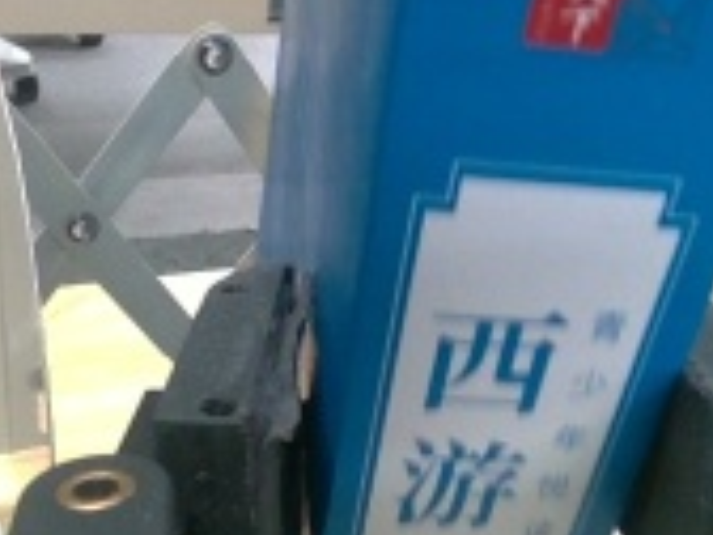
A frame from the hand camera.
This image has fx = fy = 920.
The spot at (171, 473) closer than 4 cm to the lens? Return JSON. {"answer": false}
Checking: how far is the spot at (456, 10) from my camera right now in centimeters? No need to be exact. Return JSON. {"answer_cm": 6}
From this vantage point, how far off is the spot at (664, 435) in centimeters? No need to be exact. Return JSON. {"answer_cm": 8}
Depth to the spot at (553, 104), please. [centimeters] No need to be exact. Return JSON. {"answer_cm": 7}
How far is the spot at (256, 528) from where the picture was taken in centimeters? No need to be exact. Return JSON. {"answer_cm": 7}
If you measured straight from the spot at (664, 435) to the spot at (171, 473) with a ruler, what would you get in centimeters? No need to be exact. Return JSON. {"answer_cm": 4}
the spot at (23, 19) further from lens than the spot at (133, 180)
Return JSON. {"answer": true}
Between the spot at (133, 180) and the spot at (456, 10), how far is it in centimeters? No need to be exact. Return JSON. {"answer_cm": 20}
